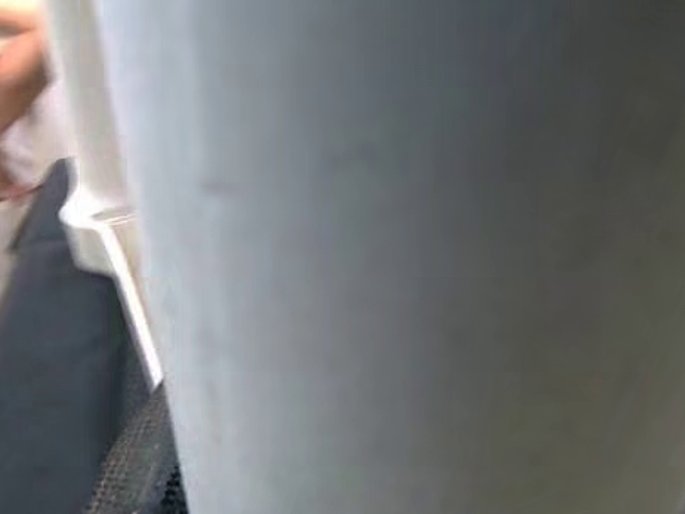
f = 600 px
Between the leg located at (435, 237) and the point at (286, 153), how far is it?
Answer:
0.5 inches
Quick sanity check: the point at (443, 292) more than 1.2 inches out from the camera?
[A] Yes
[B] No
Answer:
[A] Yes
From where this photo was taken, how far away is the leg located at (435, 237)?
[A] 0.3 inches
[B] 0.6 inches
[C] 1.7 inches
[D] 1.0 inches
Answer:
[C] 1.7 inches
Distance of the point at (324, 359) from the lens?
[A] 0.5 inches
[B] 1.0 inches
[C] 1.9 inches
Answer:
[C] 1.9 inches
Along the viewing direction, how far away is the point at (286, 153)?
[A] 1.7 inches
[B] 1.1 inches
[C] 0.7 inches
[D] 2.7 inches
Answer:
[A] 1.7 inches
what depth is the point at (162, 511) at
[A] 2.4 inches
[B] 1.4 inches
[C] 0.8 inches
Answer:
[A] 2.4 inches
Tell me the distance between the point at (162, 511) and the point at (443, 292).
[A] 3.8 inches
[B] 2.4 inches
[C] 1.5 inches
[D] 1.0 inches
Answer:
[C] 1.5 inches
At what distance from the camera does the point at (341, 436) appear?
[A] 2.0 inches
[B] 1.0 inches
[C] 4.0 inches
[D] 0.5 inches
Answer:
[A] 2.0 inches
